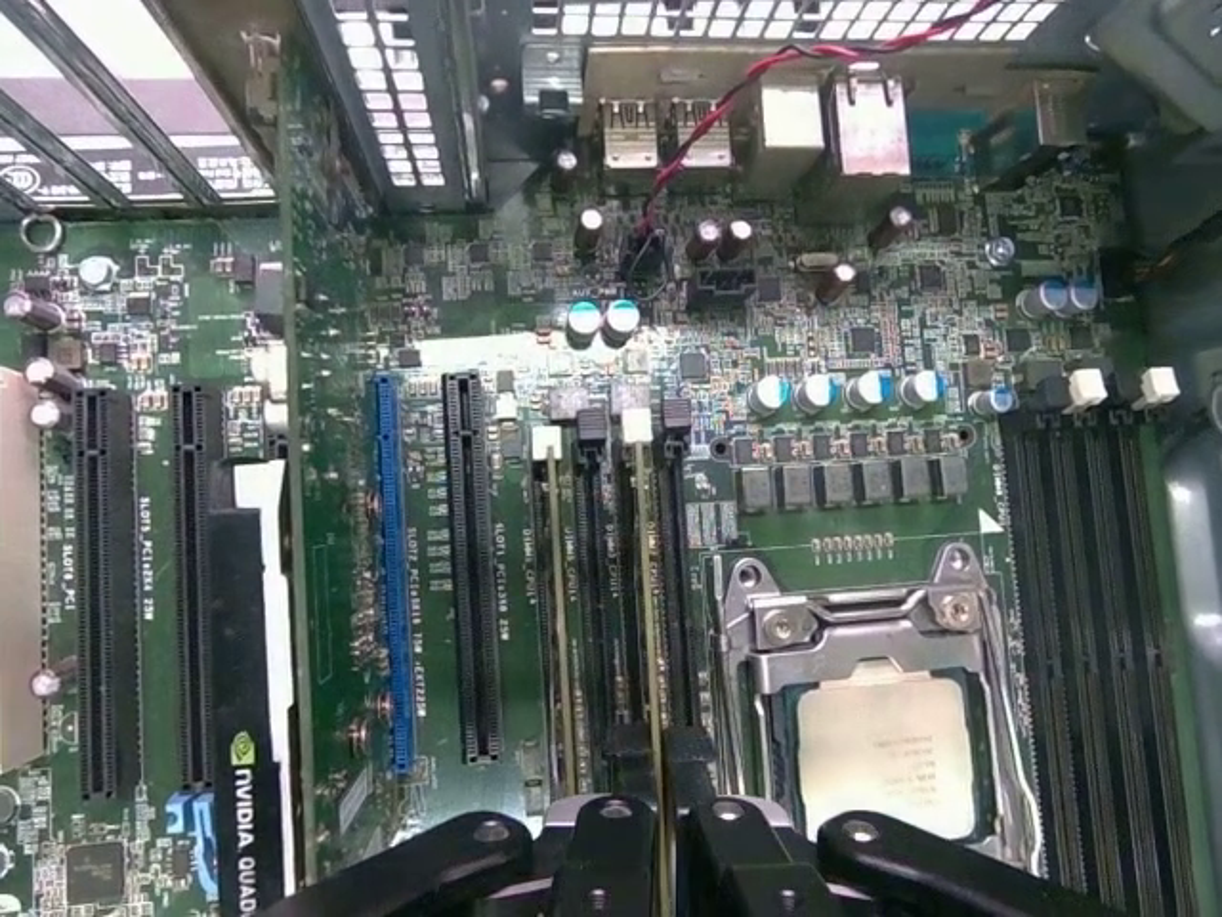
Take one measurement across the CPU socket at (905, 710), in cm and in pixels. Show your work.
True size ≈ 7.5 cm
Endpoints: (720, 723), (1011, 704)
Apparent size = √((1011 - 720)² + (723 - 704)²) = 292 px
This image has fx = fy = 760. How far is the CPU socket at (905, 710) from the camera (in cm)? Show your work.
Depth = focal length · true size / apparent size = 760 · 7.5 / 292 = 19.5 cm
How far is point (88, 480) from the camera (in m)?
0.168
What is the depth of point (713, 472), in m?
0.190
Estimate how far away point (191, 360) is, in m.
0.178
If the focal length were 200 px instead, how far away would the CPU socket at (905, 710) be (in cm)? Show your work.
Depth = focal length · true size / apparent size = 200 · 7.5 / 292 = 5.1 cm
